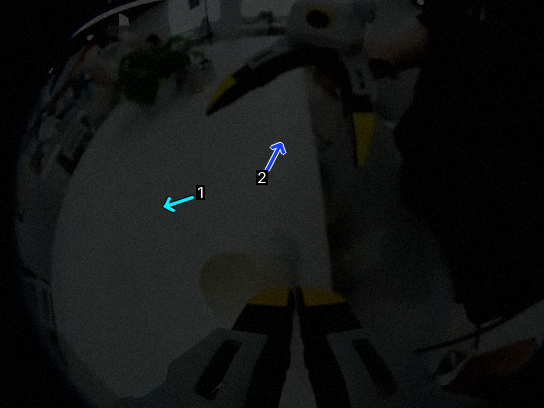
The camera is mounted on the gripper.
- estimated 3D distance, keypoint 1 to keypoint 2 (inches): 11.7
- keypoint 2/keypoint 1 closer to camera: keypoint 1
